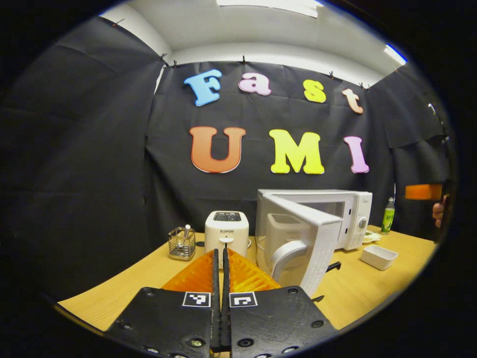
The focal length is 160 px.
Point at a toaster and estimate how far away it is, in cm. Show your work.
Location: (227, 232)
Opposite edges: (204, 239), (248, 239)
Apparent span = 248 - 204 = 44 px
Physical span: about 10.8 cm
Distance = focal length * physical span / apparent span = 160 * 10.8 / 44 = 39.3 cm
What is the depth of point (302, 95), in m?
0.831
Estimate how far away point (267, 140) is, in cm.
82.6
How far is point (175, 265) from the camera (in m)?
0.376
